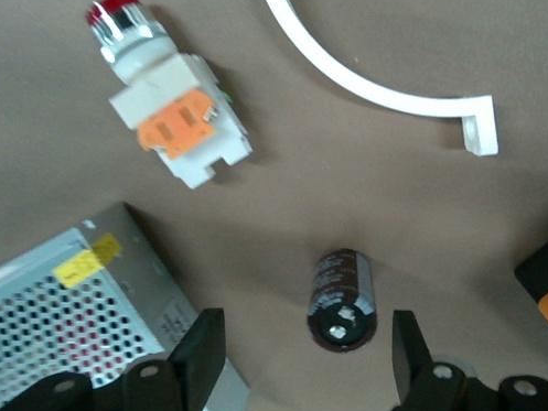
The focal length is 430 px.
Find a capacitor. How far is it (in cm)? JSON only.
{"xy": [343, 300], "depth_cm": 17.4}
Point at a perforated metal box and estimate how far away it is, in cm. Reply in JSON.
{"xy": [66, 322], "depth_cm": 19.0}
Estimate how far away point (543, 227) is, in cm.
21.3
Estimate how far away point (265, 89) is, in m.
0.199
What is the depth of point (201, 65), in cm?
18.1
